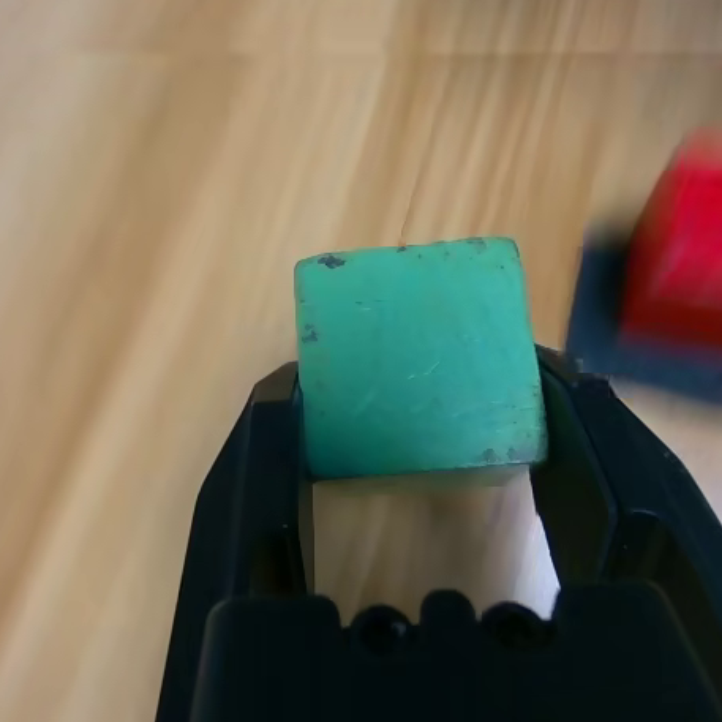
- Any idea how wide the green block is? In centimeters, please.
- About 4.2 cm.
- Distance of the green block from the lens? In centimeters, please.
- About 11.1 cm.
